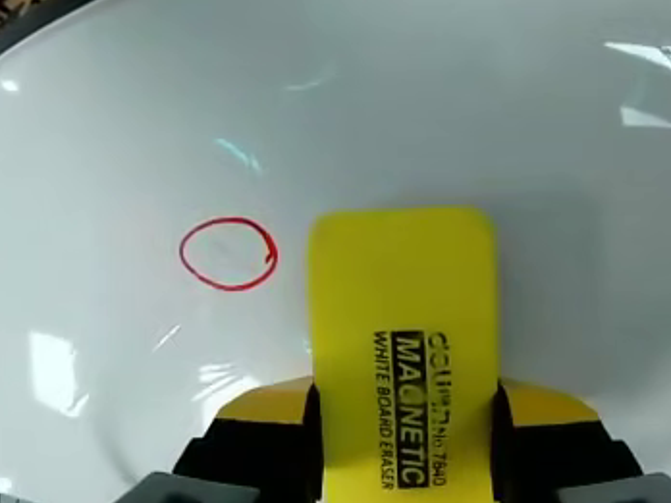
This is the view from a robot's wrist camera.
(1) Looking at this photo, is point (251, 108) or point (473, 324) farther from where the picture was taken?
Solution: point (251, 108)
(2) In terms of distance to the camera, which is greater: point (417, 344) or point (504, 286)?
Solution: point (504, 286)
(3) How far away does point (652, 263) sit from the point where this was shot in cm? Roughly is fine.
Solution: 11
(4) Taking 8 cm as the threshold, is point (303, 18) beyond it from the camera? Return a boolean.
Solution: True
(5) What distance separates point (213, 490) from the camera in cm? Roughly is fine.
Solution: 6
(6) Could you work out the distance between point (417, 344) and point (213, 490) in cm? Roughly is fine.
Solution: 6
